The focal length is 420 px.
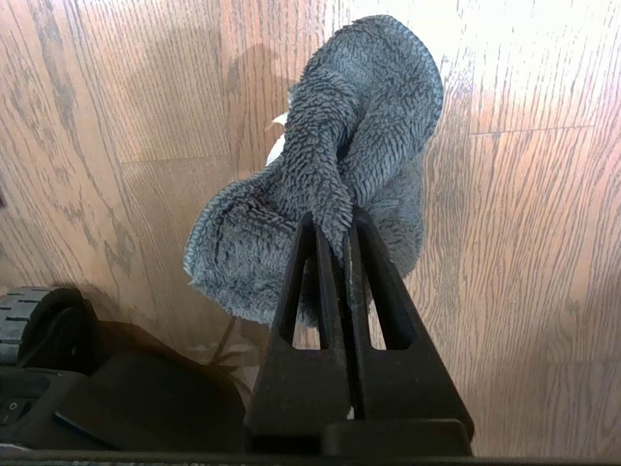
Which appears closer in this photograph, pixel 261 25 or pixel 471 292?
pixel 261 25

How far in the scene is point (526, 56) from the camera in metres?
0.394

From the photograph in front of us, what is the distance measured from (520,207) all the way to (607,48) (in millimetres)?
166

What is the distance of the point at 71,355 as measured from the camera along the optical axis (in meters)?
0.476

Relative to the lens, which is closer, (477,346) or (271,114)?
(271,114)

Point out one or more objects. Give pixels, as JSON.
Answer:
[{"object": "fluffy dark grey-teal cloth", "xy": [339, 148]}]

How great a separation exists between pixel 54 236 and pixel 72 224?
0.099 feet

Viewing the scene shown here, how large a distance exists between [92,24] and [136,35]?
0.042 m

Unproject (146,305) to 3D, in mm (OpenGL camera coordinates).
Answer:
(-206, -91, -516)

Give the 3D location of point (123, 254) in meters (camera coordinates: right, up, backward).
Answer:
(-0.222, -0.026, -0.488)

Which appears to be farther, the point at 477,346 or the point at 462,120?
the point at 477,346

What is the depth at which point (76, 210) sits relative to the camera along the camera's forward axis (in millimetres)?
467

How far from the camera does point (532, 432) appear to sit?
23.18 inches

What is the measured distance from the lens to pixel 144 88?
412 mm

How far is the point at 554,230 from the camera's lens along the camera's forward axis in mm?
466

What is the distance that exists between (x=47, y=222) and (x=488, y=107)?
497 millimetres

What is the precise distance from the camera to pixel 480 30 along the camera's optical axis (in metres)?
0.386

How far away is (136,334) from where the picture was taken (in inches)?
21.04
